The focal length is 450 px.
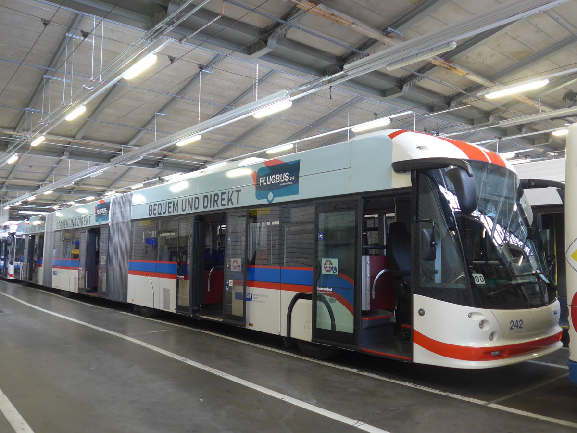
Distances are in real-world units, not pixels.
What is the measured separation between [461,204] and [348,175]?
5.90 ft

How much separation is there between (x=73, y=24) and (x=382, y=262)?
950 centimetres

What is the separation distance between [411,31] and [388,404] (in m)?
8.75

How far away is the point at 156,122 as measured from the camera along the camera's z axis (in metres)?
17.0

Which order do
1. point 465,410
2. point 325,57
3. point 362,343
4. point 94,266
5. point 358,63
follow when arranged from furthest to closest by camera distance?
point 94,266
point 325,57
point 358,63
point 362,343
point 465,410

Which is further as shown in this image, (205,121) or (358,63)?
(205,121)

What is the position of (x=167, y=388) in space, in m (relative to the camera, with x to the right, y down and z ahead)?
(-1.45, 2.05, 5.40)

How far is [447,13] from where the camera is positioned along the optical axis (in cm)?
994

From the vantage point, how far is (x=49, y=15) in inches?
415

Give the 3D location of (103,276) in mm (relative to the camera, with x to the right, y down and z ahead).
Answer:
(-5325, 1738, 13039)

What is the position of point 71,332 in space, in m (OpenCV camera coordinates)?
(-4.27, 2.29, 8.93)

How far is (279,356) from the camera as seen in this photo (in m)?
6.97

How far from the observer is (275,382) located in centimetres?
559

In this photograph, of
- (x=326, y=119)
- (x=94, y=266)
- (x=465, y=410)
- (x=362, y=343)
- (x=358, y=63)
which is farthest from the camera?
(x=326, y=119)

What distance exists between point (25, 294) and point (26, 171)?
1036 centimetres

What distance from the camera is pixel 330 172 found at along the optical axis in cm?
652

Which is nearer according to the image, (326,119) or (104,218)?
(104,218)

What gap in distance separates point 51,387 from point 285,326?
3240 millimetres

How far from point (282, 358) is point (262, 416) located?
7.95 feet

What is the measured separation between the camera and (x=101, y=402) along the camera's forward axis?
4.89m

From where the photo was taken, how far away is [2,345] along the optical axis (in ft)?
25.2

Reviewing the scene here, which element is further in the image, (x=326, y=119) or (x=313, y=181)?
(x=326, y=119)

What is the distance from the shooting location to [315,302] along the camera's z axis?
6.45 meters
